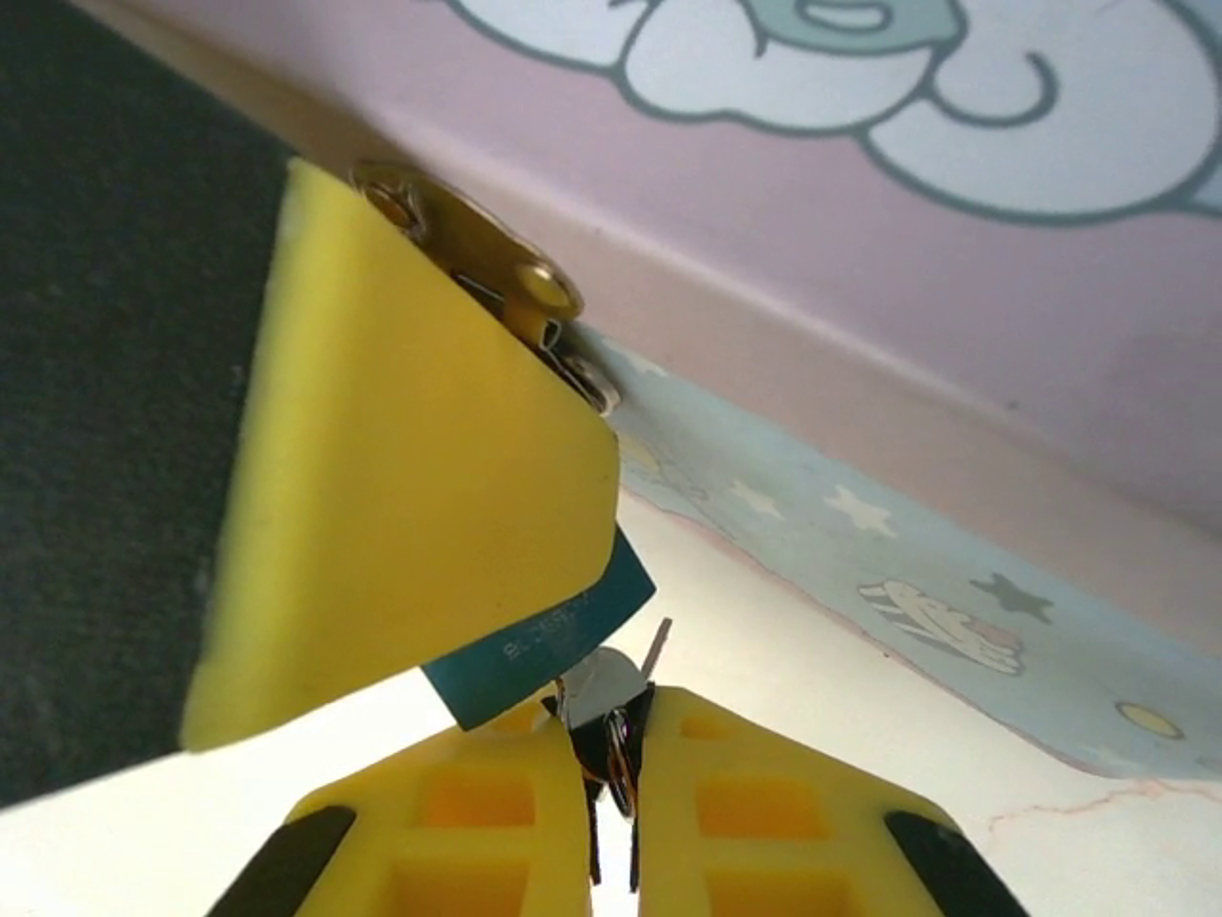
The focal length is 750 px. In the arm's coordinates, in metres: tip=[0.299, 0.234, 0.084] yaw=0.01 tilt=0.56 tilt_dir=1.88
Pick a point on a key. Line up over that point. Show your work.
Key: at (604, 688)
Where the gripper would land: (673, 636)
Offset right in the image ≈ 0.000 m
Offset up in the image ≈ 0.008 m (measured in the arm's xy plane; from this camera angle, the point appears below the landing spot)
Image right, in the arm's axes = (cos(yaw), sin(yaw)) = (cos(0.01), sin(0.01)) = (1.000, 0.010)
Image up, in the arm's axes = (-sin(yaw), cos(yaw)) = (-0.010, 1.000)
Move = offset right · image right + offset up · image up = 0.000 · (1.000, 0.010) + 0.008 · (-0.010, 1.000) = (0.000, 0.008) m
Target = tip + move = (0.299, 0.234) + (0.000, 0.008) = (0.299, 0.242) m
Distance to move = √(0.000² + 0.008²) = 0.008 m
Already lined up (within 0.02 m)? 0.008 < 0.02, so yes
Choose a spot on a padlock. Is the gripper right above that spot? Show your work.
Padlock: at (545, 635)
Where the gripper would land: (673, 636)
Offset right in the image ≈ -0.004 m
Offset up in the image ≈ 0.015 m
Image right, in the arm's axes = (cos(yaw), sin(yaw)) = (cos(0.01), sin(0.01)) = (1.000, 0.010)
Image up, in the arm's axes = (-sin(yaw), cos(yaw)) = (-0.010, 1.000)
Move = offset right · image right + offset up · image up = -0.004 · (1.000, 0.010) + 0.015 · (-0.010, 1.000) = (-0.004, 0.015) m
Target = tip + move = (0.299, 0.234) + (-0.004, 0.015) = (0.295, 0.249) m
Distance to move = √((-0.004)² + 0.015²) = 0.016 m
Lined up (within 0.02 m)? 0.016 < 0.02, so yes
